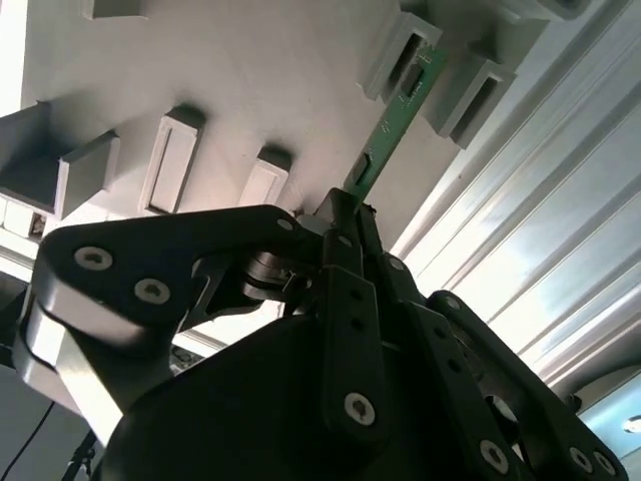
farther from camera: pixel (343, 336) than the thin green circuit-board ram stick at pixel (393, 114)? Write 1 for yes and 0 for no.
0

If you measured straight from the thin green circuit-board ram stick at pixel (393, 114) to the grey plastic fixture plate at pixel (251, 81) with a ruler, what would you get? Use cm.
7.0 cm

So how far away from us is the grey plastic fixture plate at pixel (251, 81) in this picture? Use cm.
18.4 cm

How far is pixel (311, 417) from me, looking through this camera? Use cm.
6.6 cm

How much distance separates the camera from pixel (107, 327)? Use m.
0.069 m

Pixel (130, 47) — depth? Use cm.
17.9 cm

